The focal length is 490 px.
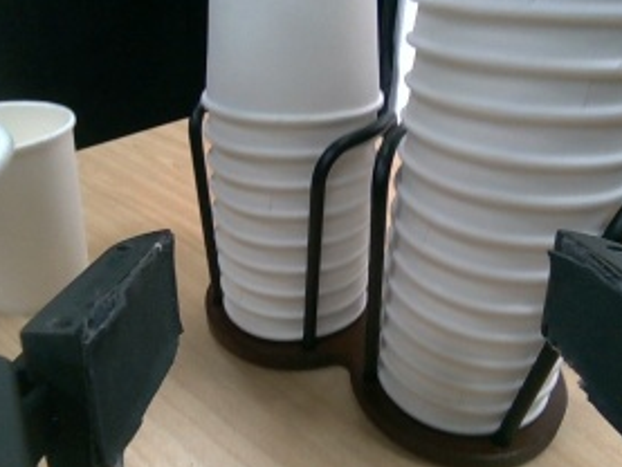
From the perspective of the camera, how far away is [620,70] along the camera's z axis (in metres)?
0.133

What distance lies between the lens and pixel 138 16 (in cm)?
117.2

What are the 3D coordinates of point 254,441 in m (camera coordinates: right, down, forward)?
(-0.026, 0.096, 0.227)

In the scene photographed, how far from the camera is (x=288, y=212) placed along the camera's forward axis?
0.730 ft

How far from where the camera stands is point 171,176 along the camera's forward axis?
46.4 cm

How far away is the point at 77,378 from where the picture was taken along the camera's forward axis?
0.064m

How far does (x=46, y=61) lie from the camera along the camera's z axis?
1.080 metres

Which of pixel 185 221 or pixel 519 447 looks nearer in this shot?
pixel 519 447

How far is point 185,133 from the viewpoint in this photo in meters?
0.557

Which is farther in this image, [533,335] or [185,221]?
[185,221]

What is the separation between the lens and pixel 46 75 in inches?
42.90

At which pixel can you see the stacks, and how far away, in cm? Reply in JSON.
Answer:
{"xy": [528, 185], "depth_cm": 15.2}

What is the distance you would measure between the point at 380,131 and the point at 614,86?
9.6 centimetres

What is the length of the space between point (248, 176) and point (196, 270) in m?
0.139

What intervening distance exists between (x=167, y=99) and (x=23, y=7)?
37.3cm

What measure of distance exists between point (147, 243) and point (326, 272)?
0.160m

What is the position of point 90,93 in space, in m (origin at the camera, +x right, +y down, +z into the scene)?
(-0.525, -0.335, 1.165)

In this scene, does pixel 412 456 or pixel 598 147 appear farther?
pixel 412 456
